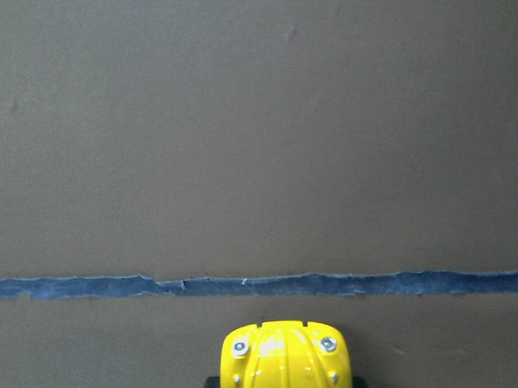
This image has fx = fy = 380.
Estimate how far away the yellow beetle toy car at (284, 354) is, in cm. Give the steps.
Actual span ≈ 4.4 cm
Opposite edges: (221, 354), (348, 354)
Span in pixels = 348 - 221 = 127 px
Depth = focal length × actual span / span in pixels = 380 × 4.4 / 127 = 13.2 cm
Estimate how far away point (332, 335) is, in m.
0.132
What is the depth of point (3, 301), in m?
0.166
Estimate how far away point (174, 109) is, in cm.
16.3
